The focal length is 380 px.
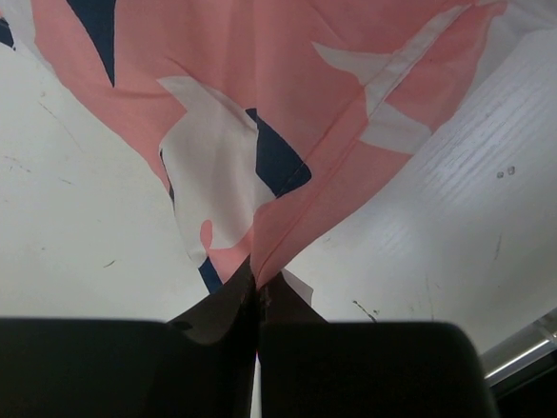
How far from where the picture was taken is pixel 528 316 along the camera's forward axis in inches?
8.67

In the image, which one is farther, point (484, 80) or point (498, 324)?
point (498, 324)

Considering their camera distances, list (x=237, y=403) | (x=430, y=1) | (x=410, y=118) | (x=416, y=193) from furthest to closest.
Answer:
1. (x=416, y=193)
2. (x=410, y=118)
3. (x=430, y=1)
4. (x=237, y=403)

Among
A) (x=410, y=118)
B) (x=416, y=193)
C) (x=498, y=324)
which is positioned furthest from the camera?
(x=498, y=324)

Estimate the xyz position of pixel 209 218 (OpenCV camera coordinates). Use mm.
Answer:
(-42, 6, 228)

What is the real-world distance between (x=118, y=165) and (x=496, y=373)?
282 mm

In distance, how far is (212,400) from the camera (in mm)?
54

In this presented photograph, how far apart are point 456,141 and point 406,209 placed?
4.4cm

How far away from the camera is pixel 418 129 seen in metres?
0.183

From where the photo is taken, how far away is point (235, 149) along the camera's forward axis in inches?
8.24

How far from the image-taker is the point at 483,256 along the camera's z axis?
209 millimetres

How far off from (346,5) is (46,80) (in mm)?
177

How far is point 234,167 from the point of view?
0.213m

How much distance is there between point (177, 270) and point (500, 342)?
0.218 metres

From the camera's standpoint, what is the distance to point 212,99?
7.98 inches

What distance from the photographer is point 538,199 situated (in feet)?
0.617

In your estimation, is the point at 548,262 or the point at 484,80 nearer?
the point at 484,80

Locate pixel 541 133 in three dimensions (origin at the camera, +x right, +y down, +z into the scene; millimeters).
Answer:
(123, -35, 174)

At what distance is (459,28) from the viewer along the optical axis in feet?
0.520

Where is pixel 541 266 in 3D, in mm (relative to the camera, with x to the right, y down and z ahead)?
(145, 31, 204)

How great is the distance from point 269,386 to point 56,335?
0.020m

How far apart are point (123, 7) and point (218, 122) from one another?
0.074 m

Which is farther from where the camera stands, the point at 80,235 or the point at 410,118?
the point at 80,235
